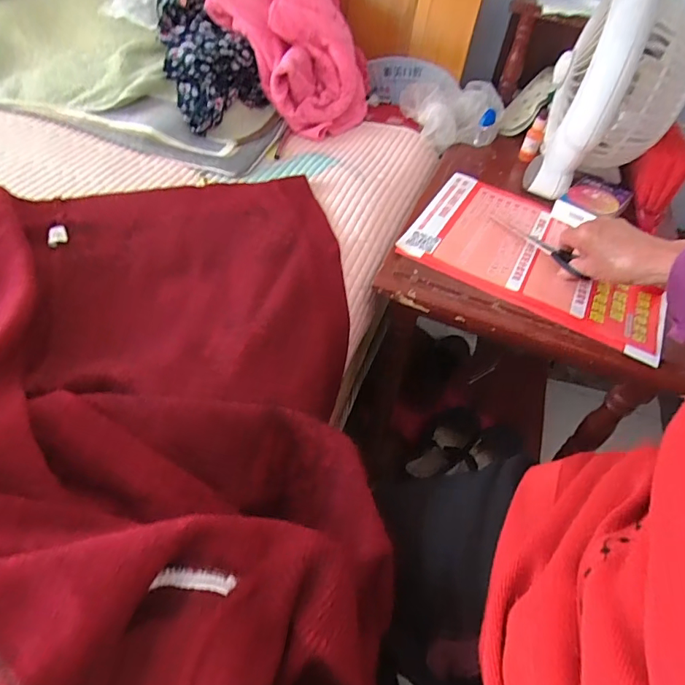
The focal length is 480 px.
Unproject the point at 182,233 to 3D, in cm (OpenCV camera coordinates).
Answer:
(-17.5, -12.1, 52.7)

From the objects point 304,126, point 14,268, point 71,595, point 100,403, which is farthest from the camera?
point 304,126

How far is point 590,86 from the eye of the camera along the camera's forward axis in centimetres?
53.1

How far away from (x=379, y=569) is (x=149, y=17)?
0.82m

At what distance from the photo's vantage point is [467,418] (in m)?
0.87

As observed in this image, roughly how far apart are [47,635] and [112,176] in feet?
1.71

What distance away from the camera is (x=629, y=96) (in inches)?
21.96

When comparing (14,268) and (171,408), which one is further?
(14,268)

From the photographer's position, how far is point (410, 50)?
1.02 meters

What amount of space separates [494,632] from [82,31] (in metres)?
0.90

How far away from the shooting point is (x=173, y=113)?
0.64m

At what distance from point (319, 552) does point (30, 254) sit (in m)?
0.40

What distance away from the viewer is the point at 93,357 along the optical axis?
38.6 centimetres

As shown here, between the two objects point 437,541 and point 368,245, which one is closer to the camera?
point 437,541

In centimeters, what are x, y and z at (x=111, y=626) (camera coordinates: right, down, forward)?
(-11.1, 13.6, 23.9)

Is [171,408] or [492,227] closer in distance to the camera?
[171,408]

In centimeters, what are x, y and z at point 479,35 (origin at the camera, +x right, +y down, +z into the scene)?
(24.5, -54.8, 81.9)

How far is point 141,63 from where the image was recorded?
65.9 cm

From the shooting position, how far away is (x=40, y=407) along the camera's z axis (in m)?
0.32

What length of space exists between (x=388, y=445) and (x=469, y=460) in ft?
0.57

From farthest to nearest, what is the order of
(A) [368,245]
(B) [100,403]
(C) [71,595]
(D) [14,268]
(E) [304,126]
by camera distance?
(E) [304,126]
(A) [368,245]
(D) [14,268]
(B) [100,403]
(C) [71,595]

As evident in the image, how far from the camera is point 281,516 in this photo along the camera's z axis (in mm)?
361

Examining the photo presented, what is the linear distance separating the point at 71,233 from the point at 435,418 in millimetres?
628
